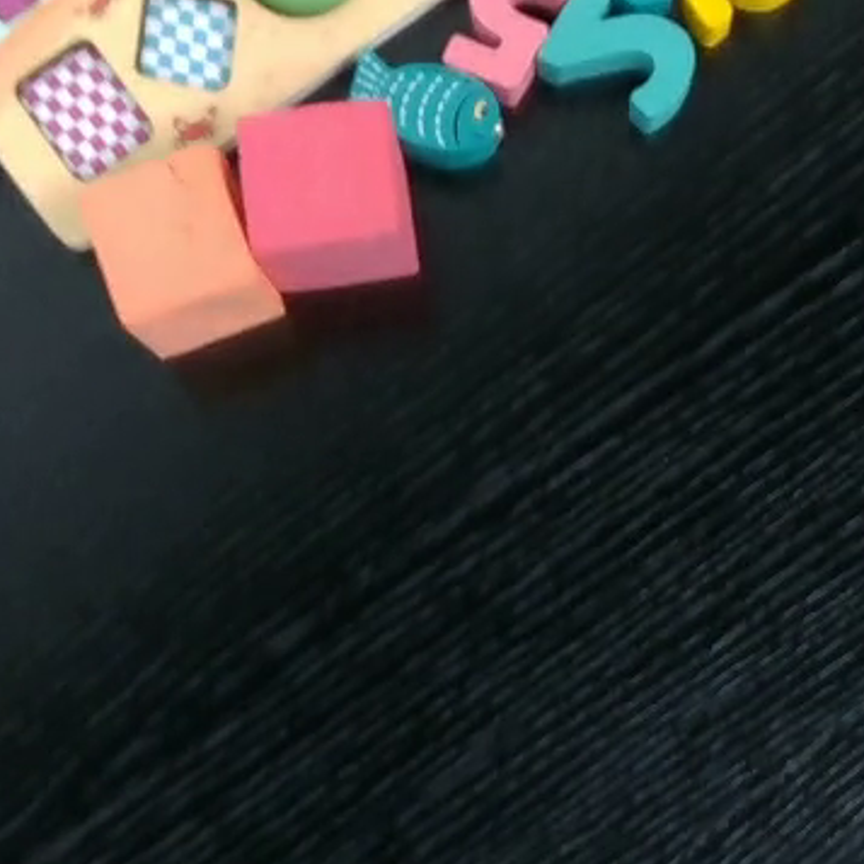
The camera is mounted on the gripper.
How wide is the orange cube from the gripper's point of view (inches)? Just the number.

1.4

